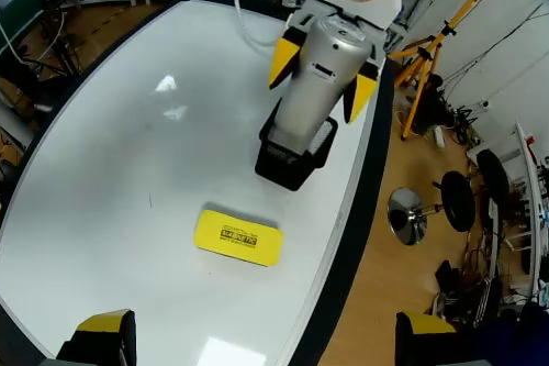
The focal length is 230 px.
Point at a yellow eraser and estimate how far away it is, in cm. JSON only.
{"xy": [224, 234], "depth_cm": 28.3}
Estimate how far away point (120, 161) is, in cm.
30.4
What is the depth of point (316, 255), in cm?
32.7
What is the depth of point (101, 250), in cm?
27.2
